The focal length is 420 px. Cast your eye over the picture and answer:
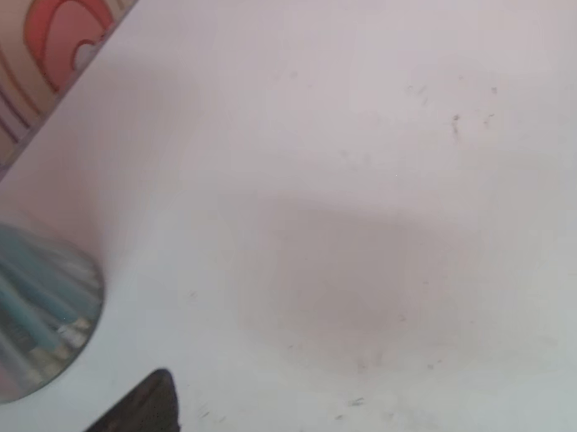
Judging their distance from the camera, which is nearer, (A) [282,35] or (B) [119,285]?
(B) [119,285]

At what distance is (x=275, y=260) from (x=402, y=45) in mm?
203

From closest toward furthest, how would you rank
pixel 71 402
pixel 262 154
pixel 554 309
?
pixel 554 309 < pixel 71 402 < pixel 262 154

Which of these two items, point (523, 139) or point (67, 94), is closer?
point (523, 139)

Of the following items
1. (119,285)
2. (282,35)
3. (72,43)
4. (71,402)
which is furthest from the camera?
(72,43)

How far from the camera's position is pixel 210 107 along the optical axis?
341 millimetres

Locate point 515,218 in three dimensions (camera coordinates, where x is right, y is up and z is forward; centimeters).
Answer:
(15.0, -0.3, 25.7)

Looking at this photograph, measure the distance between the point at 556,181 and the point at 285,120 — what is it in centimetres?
20.3

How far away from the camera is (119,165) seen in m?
0.330

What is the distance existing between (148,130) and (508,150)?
0.882 ft

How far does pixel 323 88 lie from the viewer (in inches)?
13.06

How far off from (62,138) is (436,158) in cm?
27.6

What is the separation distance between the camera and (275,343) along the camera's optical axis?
10.09 inches

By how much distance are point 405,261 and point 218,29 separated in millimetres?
257

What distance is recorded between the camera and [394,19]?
35.4cm

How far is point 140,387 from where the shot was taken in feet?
0.329

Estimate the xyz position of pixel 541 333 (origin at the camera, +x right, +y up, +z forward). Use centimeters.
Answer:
(14.5, -6.4, 22.7)

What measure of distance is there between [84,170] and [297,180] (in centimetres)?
15.1

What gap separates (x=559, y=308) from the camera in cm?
23.0

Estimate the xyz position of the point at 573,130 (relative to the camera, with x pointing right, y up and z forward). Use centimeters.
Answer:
(21.4, 5.8, 27.5)

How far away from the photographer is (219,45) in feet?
1.214

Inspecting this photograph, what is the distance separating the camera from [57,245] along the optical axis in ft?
0.859

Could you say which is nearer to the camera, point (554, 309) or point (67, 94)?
point (554, 309)
